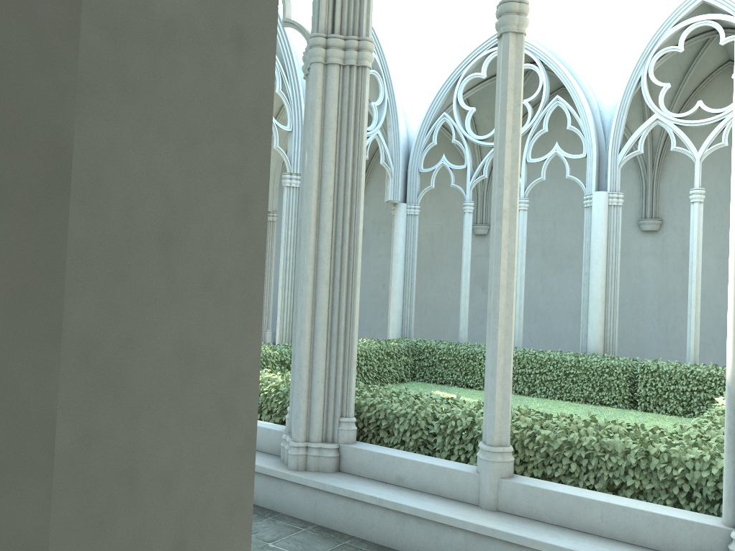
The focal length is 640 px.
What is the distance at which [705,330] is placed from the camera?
15123 millimetres

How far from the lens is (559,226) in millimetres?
17310

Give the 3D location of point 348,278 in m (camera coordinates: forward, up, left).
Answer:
(5.47, -0.03, 0.16)

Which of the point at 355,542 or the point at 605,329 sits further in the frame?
the point at 605,329

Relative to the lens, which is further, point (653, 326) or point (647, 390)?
point (653, 326)

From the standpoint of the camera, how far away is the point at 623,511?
4.04 metres

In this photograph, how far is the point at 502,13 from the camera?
15.4ft

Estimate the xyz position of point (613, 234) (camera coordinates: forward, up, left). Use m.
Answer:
(12.36, 0.79, -4.77)

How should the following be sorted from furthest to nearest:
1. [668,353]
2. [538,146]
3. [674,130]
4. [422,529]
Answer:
[538,146] > [668,353] > [674,130] > [422,529]

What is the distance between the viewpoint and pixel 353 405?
5.45 m

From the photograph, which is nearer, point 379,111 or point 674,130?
point 674,130

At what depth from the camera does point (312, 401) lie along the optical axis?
5.40 meters

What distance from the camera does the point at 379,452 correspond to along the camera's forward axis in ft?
16.9

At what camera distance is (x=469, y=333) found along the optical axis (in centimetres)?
1871

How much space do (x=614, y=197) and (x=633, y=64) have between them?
2.56 m

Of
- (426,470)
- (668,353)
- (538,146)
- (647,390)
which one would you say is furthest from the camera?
(538,146)

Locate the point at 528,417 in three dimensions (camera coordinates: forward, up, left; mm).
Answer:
(5103, -1136, -1283)

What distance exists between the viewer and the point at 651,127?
12147 millimetres

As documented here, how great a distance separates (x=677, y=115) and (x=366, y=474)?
9.93 meters

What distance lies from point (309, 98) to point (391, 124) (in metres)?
9.31

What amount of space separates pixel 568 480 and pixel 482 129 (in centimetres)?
1463

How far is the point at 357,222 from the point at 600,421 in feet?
8.43

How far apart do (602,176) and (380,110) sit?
498 cm
